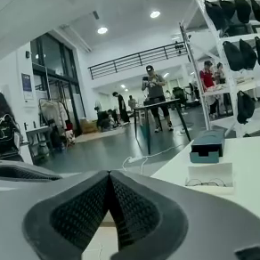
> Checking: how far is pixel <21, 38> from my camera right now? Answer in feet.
5 feet
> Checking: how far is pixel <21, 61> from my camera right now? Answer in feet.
8 feet
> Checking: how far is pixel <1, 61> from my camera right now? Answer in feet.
6 feet
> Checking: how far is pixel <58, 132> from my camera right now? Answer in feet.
11 feet
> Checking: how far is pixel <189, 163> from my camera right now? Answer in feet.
2 feet
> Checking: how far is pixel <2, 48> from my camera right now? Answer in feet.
5 feet
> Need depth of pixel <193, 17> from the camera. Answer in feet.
4 feet
